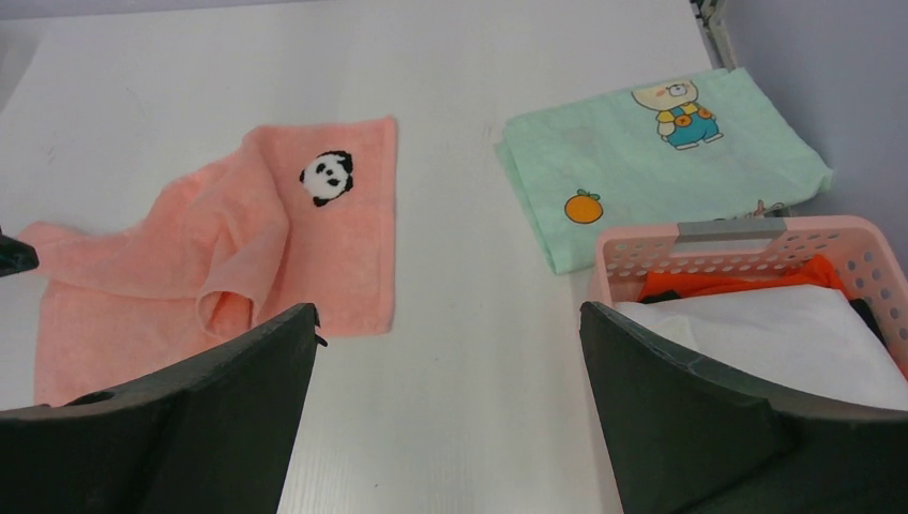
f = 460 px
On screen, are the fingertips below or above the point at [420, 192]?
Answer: Below
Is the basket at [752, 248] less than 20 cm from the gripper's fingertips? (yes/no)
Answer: No
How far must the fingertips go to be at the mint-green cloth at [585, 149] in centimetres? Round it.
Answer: 38
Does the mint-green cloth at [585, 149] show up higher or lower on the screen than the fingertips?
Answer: Higher
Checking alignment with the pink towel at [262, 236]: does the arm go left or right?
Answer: left
